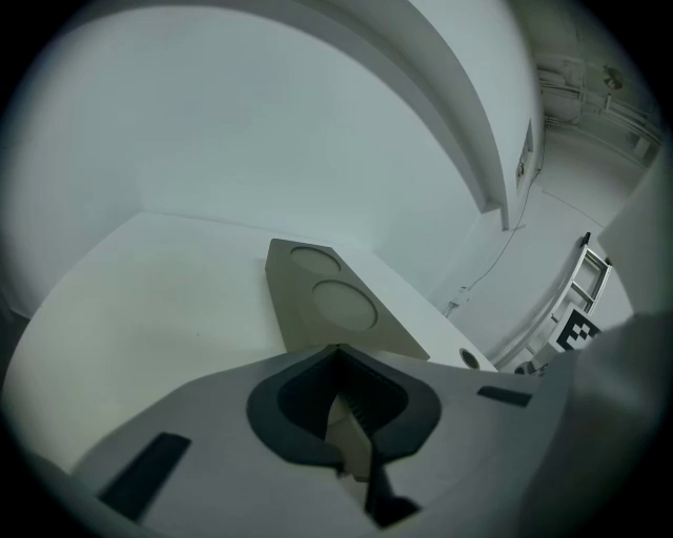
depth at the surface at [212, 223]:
335 millimetres.
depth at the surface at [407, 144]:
448 millimetres.
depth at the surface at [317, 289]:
180 millimetres.
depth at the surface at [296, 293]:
160 millimetres.
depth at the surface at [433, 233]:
813 millimetres.
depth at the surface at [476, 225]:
1018 millimetres.
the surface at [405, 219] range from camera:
652 millimetres.
